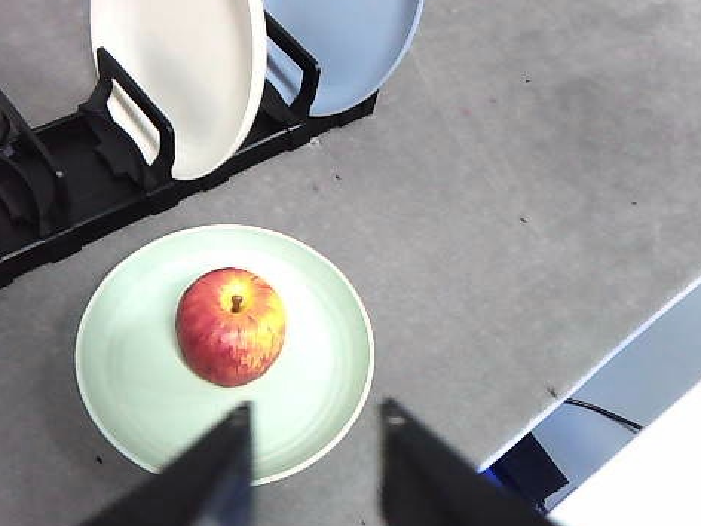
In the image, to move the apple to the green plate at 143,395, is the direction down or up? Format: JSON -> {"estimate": "down"}
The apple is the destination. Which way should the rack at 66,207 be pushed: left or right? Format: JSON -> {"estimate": "right"}
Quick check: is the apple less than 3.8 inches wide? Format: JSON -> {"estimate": true}
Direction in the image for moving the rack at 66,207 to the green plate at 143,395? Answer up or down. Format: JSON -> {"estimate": "down"}
